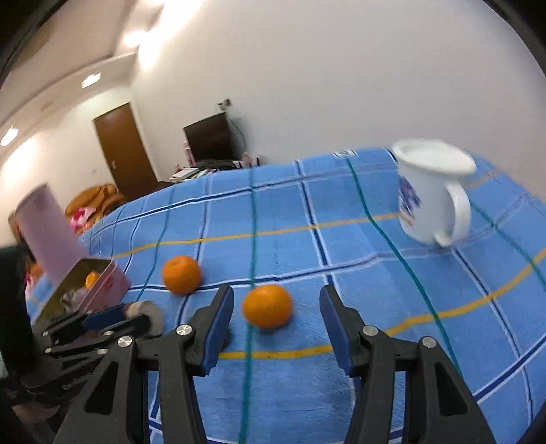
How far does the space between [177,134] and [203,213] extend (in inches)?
105.81

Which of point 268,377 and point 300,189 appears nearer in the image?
point 268,377

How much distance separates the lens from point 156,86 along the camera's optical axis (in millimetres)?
2057

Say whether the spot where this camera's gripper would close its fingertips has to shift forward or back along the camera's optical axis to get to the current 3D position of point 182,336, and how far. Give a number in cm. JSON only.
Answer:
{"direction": "back", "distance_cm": 5.9}

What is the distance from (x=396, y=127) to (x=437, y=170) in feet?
3.313

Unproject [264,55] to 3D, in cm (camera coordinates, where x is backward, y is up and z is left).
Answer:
(-104.0, 122.8, 7.6)

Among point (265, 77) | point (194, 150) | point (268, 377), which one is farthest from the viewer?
point (194, 150)

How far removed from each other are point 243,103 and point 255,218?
154.4cm

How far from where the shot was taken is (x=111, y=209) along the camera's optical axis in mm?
2575

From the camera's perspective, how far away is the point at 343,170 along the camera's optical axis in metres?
0.283

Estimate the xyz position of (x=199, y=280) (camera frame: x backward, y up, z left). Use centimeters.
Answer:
(-21.7, -5.0, 8.4)

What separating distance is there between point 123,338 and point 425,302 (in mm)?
197

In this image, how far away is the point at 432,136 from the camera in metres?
0.748

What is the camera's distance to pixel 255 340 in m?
0.156

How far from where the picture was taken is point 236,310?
18.5 centimetres

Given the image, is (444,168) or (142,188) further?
(142,188)

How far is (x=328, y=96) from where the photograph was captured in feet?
3.290

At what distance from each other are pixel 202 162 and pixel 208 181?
6.397 feet

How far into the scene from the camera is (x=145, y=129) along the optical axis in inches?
119.95

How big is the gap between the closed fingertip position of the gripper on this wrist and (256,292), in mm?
37

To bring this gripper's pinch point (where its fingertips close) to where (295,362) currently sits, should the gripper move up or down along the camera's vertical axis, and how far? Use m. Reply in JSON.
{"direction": "down", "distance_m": 0.056}

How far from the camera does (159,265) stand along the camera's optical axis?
26.5 centimetres

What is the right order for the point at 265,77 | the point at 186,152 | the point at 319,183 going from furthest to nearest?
the point at 186,152 > the point at 265,77 > the point at 319,183

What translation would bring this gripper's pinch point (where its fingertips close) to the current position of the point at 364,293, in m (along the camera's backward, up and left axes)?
(-0.033, -0.013, -0.075)

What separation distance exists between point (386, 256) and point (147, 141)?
4442 mm

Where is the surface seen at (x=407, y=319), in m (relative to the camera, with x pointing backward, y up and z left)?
(-0.125, -0.063, -0.099)

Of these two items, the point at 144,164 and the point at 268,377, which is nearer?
the point at 268,377
